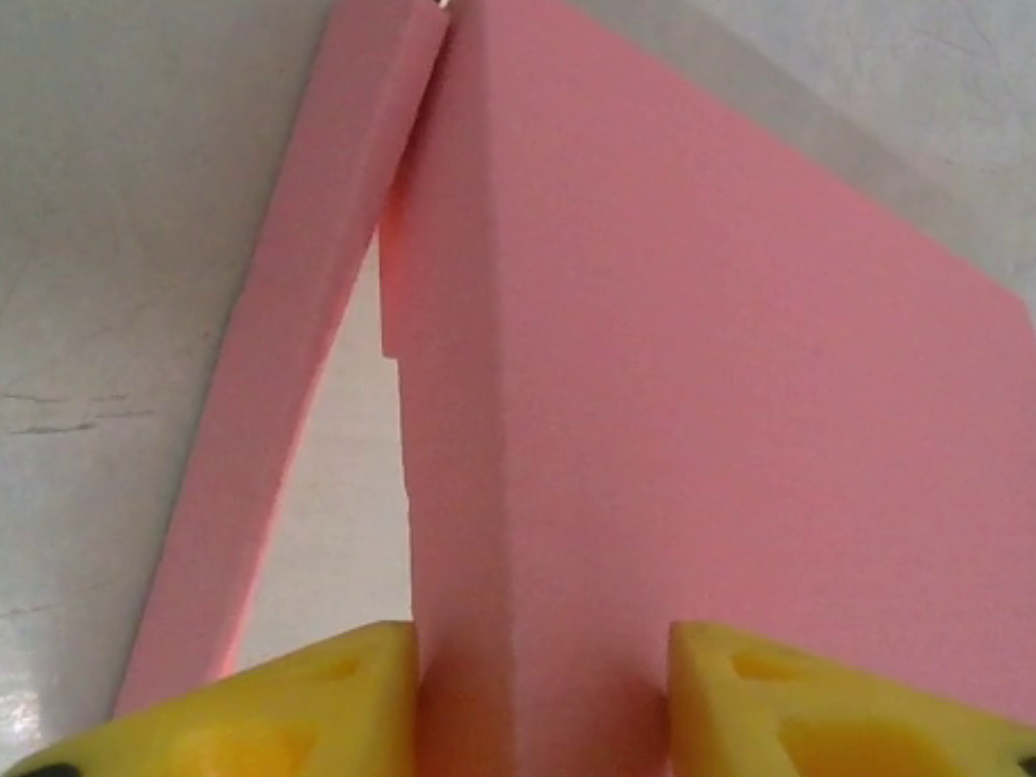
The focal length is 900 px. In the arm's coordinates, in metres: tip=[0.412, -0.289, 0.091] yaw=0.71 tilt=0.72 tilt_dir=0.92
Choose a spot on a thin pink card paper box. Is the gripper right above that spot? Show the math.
Thin pink card paper box: pixel (703, 387)
Spot straight below the gripper: (544, 670)
Gap right in the picture ≈ 0.036 m
Gap up in the picture ≈ 0.019 m
Picture right, in the arm's axes = (cos(yaw), sin(yaw)) = (cos(0.71), sin(0.71)) = (0.758, 0.652)
Picture up, in the arm's axes = (-sin(yaw), cos(yaw)) = (-0.652, 0.758)
Move = gap right × picture right + gap up × picture up = 0.036 × (0.758, 0.652) + 0.019 × (-0.652, 0.758) = (0.015, 0.038) m
Target = tip + move = (0.412, -0.289) + (0.015, 0.038) = (0.427, -0.251) m
Distance to move = √(0.015² + 0.038²) = 0.041 m
Lined up (within 0.02 m)? 0.041 ≥ 0.02, so no
